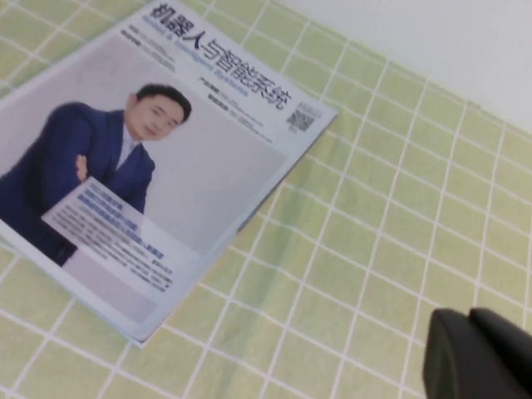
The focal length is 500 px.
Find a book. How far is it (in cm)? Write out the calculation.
Position in the image: (145, 147)
Edge pixels: (45, 71), (238, 231)
Apparent size = √((238 − 45)² + (231 − 71)²) = 251 px
True size ≈ 21.1 cm
Depth = focal length × true size / apparent size = 500 × 21.1 / 251 = 42.0 cm
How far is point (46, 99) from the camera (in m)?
0.412
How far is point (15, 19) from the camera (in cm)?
44.3
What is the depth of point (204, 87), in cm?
46.3
